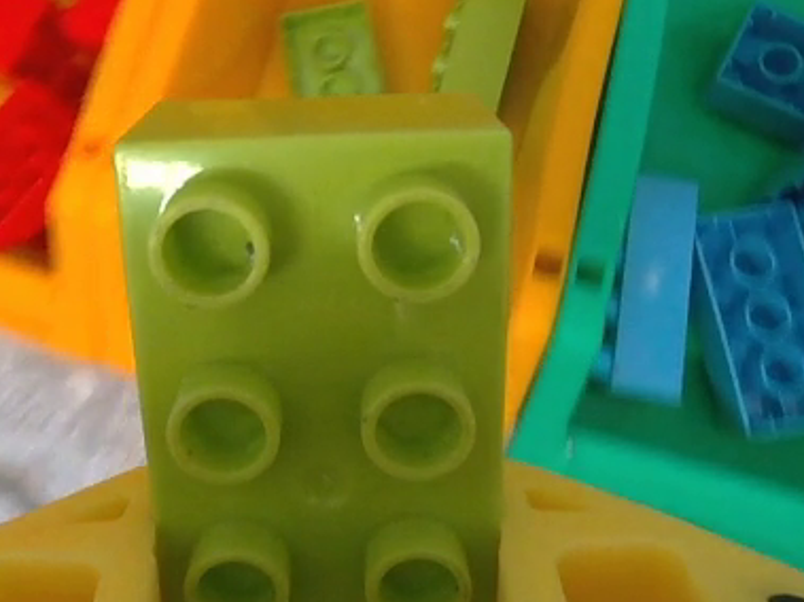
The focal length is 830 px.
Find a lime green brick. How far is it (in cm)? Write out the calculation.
Pixel: (317, 242)
Opposite edges: (141, 399), (501, 399)
Span in pixels = 501 − 141 = 360 px
Physical span ≈ 3.0 cm
Depth = focal length × physical span ÷ span in pixels = 830 × 3.0 ÷ 360 = 6.9 cm
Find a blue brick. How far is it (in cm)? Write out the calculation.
Pixel: (773, 363)
Opposite edges: (727, 211), (796, 432)
Span in pixels = √((796 − 727)² + (432 − 211)²) = 232 px
Physical span ≈ 6.5 cm
Depth = focal length × physical span ÷ span in pixels = 830 × 6.5 ÷ 232 = 23.3 cm
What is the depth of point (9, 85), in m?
0.293
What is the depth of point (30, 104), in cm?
26.2
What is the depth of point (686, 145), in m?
0.276
